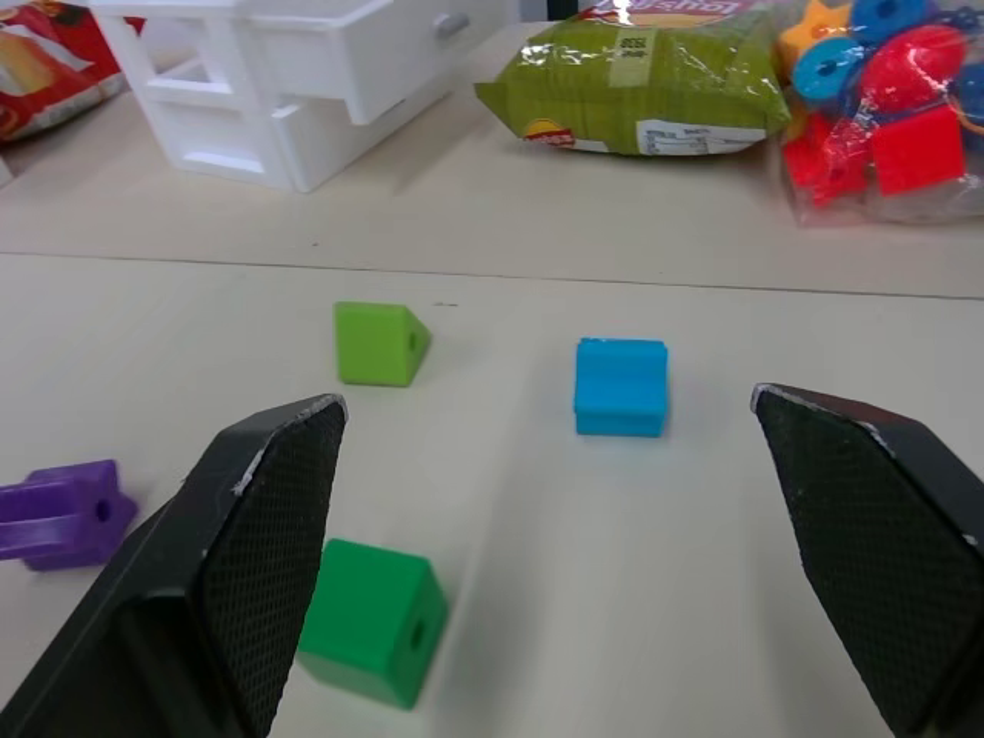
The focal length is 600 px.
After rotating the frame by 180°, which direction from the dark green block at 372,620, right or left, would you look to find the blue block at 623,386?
Left
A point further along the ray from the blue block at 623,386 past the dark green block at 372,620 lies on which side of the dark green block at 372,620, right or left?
Left
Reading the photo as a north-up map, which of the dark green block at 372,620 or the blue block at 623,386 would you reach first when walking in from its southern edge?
The dark green block
